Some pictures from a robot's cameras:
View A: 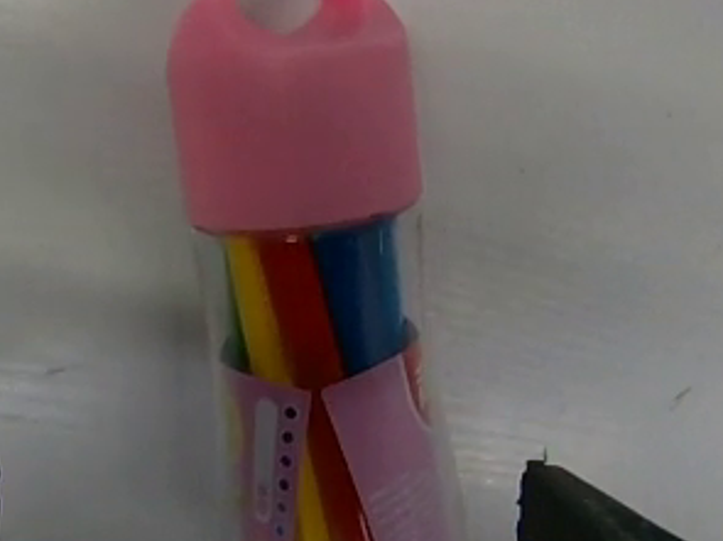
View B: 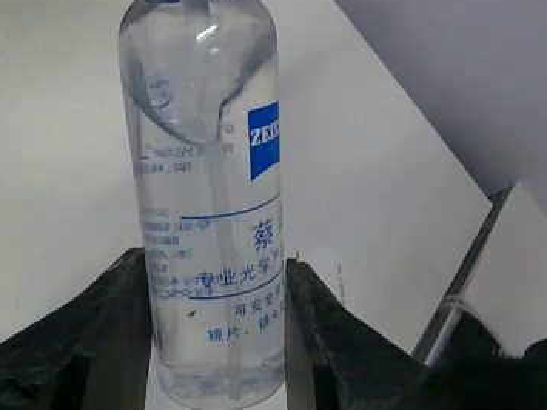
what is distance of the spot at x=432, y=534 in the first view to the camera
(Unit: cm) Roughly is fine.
18

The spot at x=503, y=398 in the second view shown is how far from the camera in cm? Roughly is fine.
3

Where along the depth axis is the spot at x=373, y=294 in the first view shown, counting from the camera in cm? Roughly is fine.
17

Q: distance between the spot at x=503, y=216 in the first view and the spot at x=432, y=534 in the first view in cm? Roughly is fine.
7

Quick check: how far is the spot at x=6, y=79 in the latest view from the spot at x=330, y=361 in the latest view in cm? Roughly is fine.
31

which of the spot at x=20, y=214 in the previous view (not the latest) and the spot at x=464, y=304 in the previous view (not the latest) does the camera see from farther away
spot at x=464, y=304 in the previous view (not the latest)

